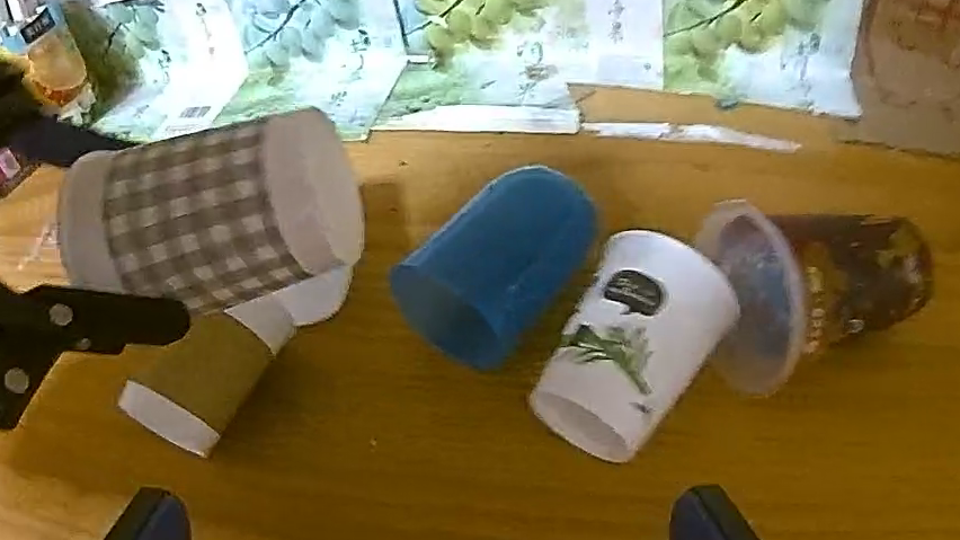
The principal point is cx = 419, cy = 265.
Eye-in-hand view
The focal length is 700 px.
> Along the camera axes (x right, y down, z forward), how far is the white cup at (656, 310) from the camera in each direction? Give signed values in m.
[0.092, 0.002, 0.279]
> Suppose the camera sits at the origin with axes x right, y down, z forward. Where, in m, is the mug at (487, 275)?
[0.025, -0.014, 0.321]
